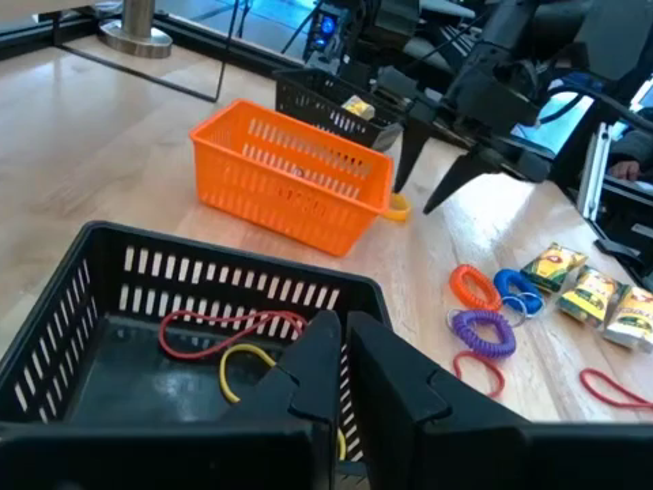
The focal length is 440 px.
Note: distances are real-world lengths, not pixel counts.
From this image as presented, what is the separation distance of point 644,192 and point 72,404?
877 mm

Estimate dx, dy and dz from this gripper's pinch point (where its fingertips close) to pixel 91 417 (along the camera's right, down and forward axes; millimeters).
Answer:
(-109, 58, 81)

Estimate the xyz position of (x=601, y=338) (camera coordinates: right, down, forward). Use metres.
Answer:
(0.243, 0.082, 0.400)

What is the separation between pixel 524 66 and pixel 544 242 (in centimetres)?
23.2

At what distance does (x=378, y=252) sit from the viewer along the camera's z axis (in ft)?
1.277

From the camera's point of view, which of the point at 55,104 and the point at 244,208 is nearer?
the point at 244,208

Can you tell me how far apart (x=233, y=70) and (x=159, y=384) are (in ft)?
1.827

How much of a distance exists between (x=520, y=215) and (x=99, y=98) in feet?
1.669

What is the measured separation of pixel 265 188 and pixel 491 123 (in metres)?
0.196

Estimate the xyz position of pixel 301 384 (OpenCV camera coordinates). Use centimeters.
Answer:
(-0.4, 2.2, 6.8)

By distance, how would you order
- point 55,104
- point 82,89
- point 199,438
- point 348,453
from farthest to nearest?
point 82,89
point 55,104
point 348,453
point 199,438

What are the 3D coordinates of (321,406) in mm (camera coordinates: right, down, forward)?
(-1, 23, 62)

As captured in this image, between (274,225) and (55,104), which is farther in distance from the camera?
(55,104)

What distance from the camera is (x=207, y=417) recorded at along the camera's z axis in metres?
0.211

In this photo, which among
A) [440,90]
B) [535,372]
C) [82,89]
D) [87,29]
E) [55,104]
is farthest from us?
[440,90]

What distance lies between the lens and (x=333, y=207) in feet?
1.070

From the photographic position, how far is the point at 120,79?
49.8cm

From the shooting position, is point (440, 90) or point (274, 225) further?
point (440, 90)

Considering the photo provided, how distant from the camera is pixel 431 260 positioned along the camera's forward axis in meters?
0.407

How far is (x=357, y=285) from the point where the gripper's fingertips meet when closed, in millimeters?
141

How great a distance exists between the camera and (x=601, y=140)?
671mm

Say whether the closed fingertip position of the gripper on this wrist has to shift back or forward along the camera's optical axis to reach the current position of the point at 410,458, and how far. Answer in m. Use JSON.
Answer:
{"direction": "back", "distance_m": 0.045}

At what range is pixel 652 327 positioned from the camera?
391 millimetres

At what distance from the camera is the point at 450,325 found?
0.340 m

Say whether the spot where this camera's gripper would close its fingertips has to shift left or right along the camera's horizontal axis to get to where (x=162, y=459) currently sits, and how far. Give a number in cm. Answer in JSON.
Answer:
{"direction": "left", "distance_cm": 1.7}

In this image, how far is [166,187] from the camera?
357mm

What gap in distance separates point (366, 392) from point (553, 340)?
34.0 centimetres
